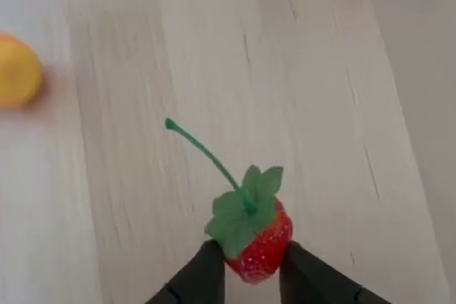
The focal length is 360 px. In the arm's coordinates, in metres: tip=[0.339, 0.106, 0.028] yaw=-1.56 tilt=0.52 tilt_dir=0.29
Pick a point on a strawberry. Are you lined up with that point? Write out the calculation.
Strawberry: at (254, 239)
Spot straight below the gripper: (254, 258)
Gap right in the image: about 0.000 m
Gap up in the image: about 0.006 m
Image right, in the arm's axes = (cos(yaw), sin(yaw)) = (cos(-1.56), sin(-1.56)) = (0.011, -1.000)
Image up, in the arm's axes = (-sin(yaw), cos(yaw)) = (1.000, 0.011)
Move = gap right * image right + gap up * image up = 0.000 * (0.011, -1.000) + 0.006 * (1.000, 0.011) = (0.006, 0.000) m
Target = tip + move = (0.339, 0.106) + (0.006, 0.000) = (0.345, 0.106) m
Length of the move = sqrt(0.006^2 + 0.000^2) = 0.006 m
Lined up (within 0.02 m)? 0.006 < 0.02, so yes
